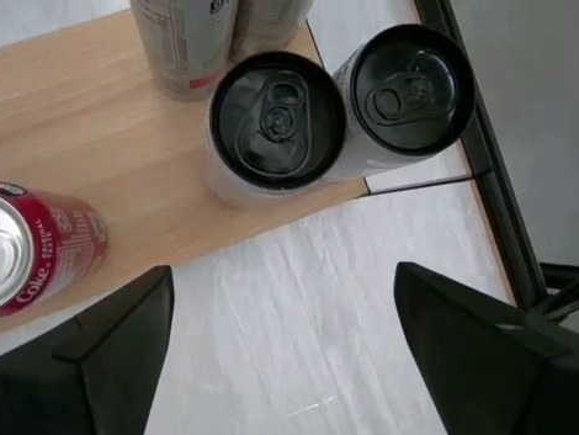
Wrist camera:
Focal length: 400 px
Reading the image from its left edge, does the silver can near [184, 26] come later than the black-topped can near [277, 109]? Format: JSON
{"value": "no"}

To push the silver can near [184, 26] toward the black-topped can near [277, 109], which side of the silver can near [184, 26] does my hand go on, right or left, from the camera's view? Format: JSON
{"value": "left"}

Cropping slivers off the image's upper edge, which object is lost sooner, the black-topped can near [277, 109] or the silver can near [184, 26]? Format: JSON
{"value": "the silver can"}

